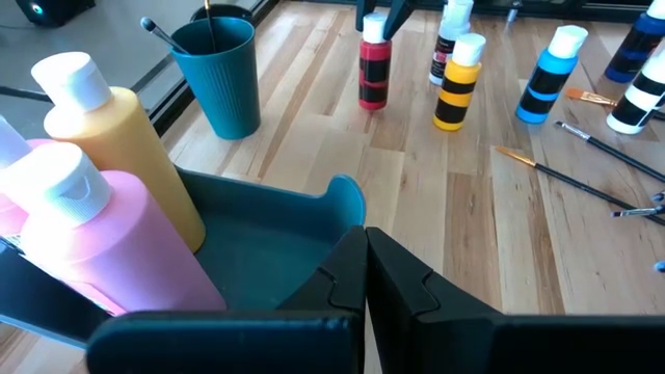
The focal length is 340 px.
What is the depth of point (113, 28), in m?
2.663
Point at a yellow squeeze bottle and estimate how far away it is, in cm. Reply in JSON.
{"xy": [98, 119], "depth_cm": 17.8}
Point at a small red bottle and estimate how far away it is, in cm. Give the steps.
Location: (375, 46)
Edges: (360, 60), (390, 62)
Apparent span = √((390 − 360)² + (62 − 60)²) = 30 px
Real span ≈ 3.1 cm
Distance from the camera = focal length × real span / apparent span = 340 × 3.1 / 30 = 35.1 cm
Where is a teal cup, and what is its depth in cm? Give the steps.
Location: (220, 73)
Edges: (187, 81), (255, 76)
Apparent span = √((255 − 187)² + (81 − 76)²) = 68 px
Real span ≈ 6.5 cm
Distance from the camera = focal length × real span / apparent span = 340 × 6.5 / 68 = 32.5 cm
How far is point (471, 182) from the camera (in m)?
0.328
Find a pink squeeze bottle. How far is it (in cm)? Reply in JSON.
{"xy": [102, 240], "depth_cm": 13.3}
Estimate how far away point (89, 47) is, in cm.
245.2
